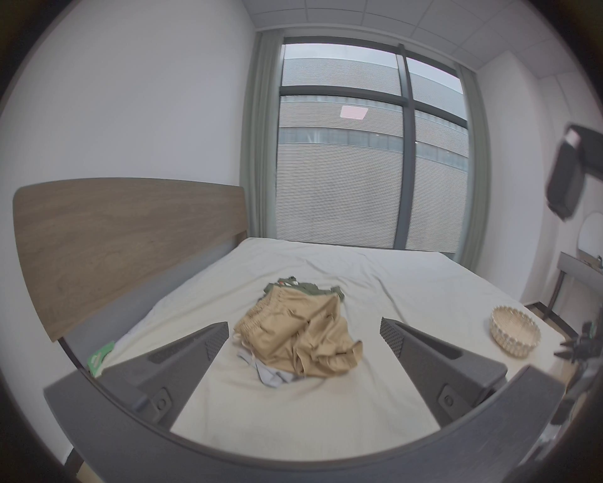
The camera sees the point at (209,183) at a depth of 0.907 m.
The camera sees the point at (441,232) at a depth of 1.546 m.
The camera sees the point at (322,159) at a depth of 1.611 m.
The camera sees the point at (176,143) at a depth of 0.627 m.
